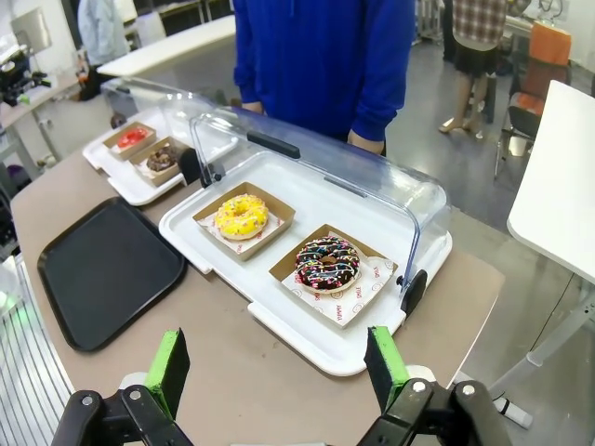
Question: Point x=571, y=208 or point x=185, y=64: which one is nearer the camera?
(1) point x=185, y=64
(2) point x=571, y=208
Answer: 2

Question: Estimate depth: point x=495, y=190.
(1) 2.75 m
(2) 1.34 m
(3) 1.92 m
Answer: 3

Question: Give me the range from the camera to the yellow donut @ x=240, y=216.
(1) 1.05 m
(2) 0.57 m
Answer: 2

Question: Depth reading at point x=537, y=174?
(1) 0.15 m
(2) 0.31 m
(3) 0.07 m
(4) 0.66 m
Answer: 4

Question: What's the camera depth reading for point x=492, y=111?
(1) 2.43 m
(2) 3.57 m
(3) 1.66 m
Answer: 1

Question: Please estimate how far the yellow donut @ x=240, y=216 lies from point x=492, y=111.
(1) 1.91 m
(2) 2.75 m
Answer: 2

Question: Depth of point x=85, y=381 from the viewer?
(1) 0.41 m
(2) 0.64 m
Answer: 1

